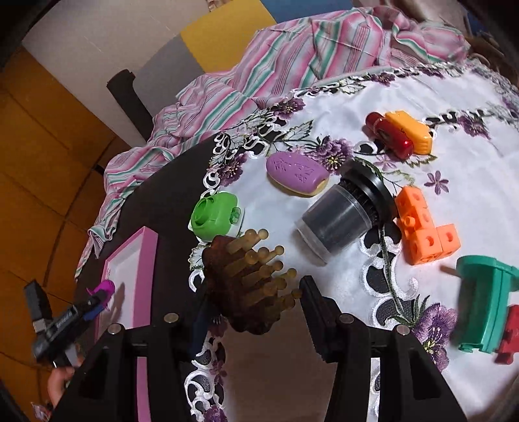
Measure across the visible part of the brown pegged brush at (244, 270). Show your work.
Actual size ~ 5.4 cm
Edge pixels: (227, 237), (273, 324)
Apparent size = sqrt((273 - 227)**2 + (324 - 237)**2) = 98 px
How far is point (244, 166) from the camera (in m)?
0.27
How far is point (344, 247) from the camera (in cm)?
13.6
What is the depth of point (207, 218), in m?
0.19
